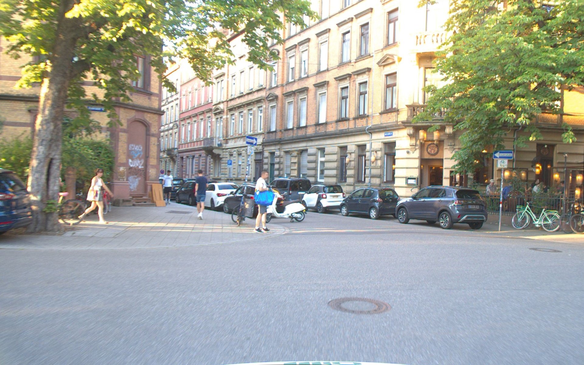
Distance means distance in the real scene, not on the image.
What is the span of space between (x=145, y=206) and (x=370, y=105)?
1408cm

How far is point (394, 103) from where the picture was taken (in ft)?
90.5

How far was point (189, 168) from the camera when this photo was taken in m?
61.7

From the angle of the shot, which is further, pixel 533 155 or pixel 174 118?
pixel 174 118

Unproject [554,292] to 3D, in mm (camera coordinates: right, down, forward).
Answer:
(3806, 1583, 7248)

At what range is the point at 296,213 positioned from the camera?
19550 mm

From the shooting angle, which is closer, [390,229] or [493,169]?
[390,229]

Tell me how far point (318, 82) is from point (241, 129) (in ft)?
48.2

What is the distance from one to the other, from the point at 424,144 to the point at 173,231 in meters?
15.8

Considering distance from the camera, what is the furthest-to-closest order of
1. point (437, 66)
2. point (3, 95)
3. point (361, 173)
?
point (361, 173)
point (3, 95)
point (437, 66)

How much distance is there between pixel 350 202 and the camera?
81.8 feet

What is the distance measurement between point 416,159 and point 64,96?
59.1ft

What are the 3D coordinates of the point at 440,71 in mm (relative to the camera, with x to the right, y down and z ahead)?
(4907, -3501, 16706)

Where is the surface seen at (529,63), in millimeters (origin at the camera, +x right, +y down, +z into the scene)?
(6719, -3196, 14174)

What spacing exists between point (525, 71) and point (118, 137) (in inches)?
673

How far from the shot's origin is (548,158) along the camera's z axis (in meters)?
26.2

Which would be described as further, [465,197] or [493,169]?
[493,169]

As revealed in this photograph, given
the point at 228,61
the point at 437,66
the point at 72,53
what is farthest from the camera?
the point at 437,66

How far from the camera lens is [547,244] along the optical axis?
1429cm

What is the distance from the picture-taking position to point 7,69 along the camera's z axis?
2180cm

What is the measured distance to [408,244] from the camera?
12502 millimetres

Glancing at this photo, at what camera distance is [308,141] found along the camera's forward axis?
35.6 meters

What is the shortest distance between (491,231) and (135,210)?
1437 cm
